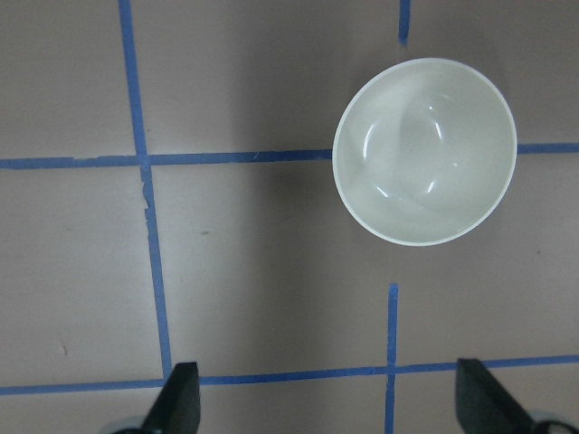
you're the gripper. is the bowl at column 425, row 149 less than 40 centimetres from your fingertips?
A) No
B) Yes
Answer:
B
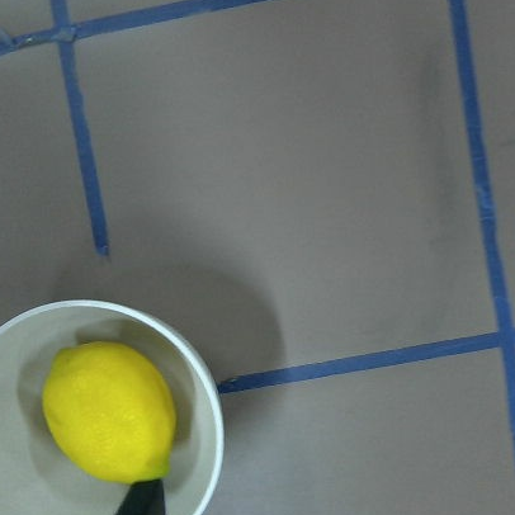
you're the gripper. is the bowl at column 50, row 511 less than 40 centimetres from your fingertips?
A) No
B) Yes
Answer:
B
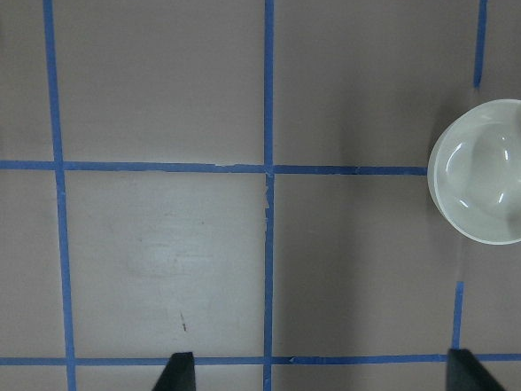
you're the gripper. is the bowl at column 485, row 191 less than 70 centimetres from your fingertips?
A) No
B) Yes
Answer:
B
